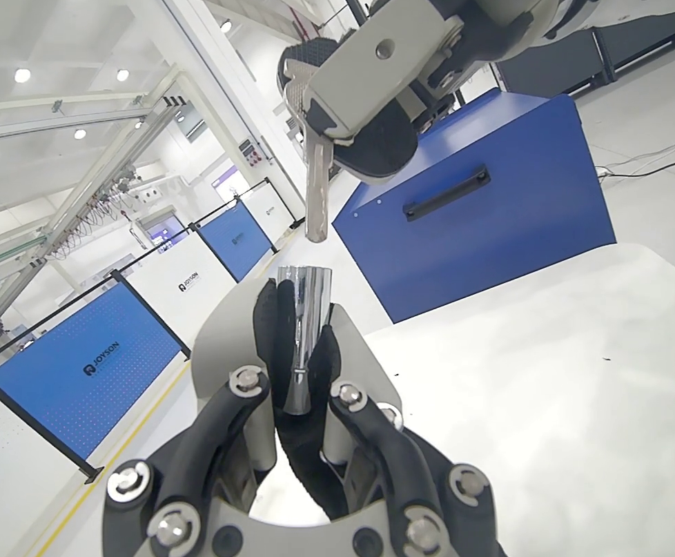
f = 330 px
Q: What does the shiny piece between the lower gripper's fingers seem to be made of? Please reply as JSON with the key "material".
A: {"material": "metal"}
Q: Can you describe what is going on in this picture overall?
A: A black and grey gripper holds a shiny, roughly cylindrical piece, while a second gripper above it holds a flat, narrow piece pointing downward. Behind them are a white surface, a blue box with a black handle, and a bright industrial hall lined with blue and white partition panels.
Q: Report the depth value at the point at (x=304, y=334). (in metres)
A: 0.11 meters
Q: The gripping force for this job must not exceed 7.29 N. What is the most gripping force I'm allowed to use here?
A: 7.29 N
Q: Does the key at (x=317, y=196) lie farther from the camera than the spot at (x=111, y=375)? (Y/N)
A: N
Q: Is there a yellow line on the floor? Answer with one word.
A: Yes
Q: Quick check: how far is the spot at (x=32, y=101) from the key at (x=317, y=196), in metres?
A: 5.86 meters
